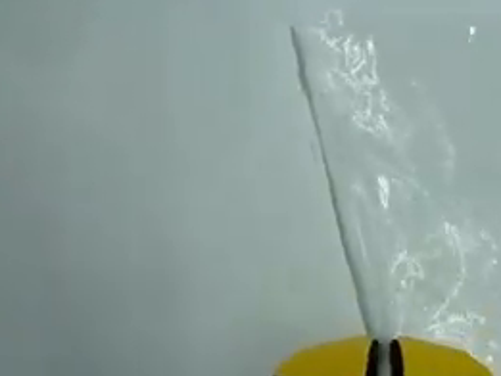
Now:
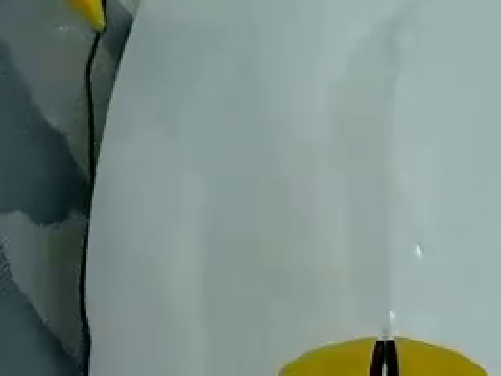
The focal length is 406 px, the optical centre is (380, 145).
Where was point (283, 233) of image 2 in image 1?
[164, 159]
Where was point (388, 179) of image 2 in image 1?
[357, 45]
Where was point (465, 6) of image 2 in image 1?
out of view
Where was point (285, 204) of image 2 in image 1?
[169, 109]
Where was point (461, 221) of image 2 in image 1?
out of view
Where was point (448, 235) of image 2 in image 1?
[488, 118]
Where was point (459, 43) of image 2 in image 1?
out of view
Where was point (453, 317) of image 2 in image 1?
out of view
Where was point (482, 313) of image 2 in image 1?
out of view
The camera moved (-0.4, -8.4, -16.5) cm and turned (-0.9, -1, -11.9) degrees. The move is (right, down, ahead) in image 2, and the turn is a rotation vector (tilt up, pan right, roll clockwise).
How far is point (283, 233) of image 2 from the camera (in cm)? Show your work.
Same point in image 1: (164, 159)
Lens distortion: too large to triangulate
Estimated depth ≈ 31.0 cm
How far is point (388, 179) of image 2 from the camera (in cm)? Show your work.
Same point in image 1: (357, 45)
Lens distortion: small
Without the rotation = (357, 45) rotated by (0.9, 1, 11.9) degrees = (386, 36)
Disparity in y = 36 - 179 = -143 px
Pixels from centre = 36 - 145 = -109 px
Depth = (focal length × move down - pixels from centre × move ahead) / disparity = (406 × (-8.4) - (-109) × (-16.5)) / (-143) = (-3410.4 - 1798.5) / (-143) = -5208.9 / (-143) = 36.4 cm
